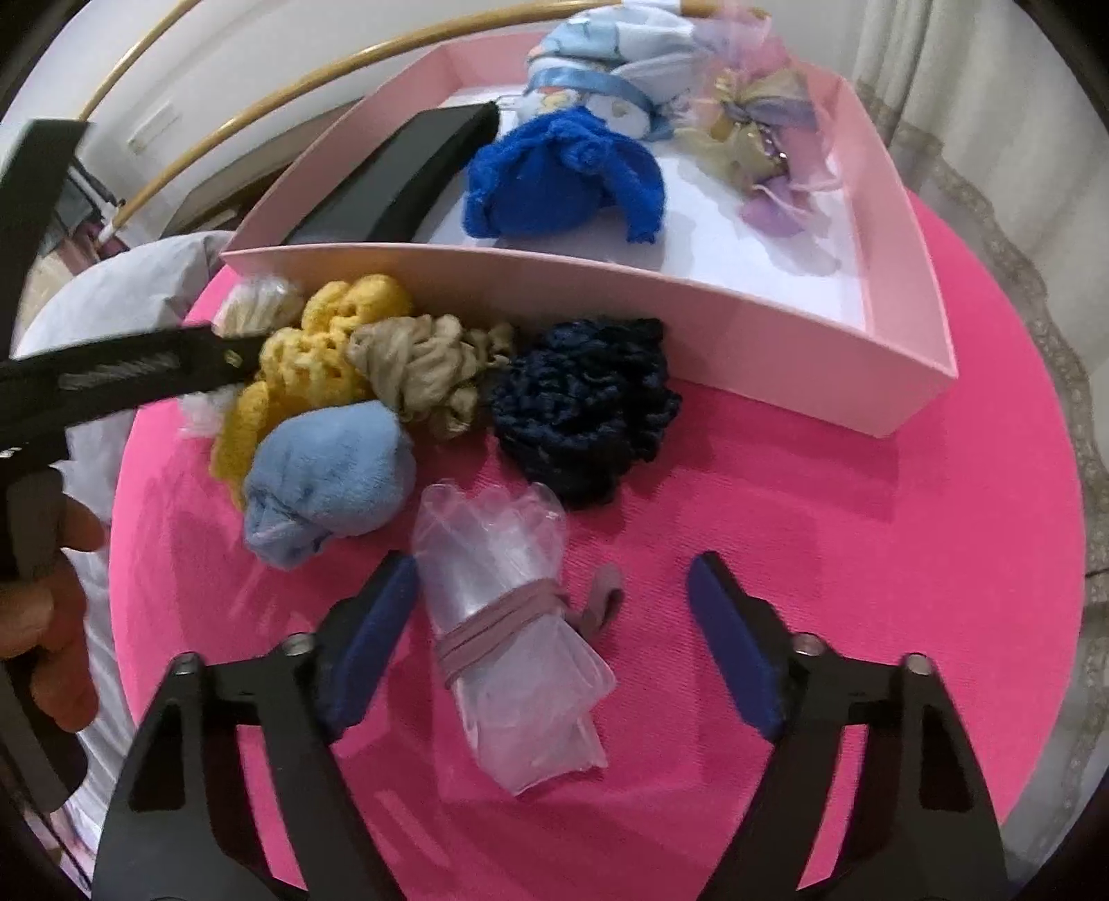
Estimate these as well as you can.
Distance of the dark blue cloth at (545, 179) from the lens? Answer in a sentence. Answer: The estimated depth of the dark blue cloth at (545, 179) from the camera is 130 millimeters.
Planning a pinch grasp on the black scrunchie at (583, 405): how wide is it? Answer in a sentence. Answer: From the image, the width of the black scrunchie at (583, 405) is estimated at 54 millimeters.
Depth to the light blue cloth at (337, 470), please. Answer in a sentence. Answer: The estimated depth of the light blue cloth at (337, 470) from the camera is 102 millimeters.
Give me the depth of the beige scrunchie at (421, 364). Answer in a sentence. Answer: The depth of the beige scrunchie at (421, 364) is 116 millimeters.
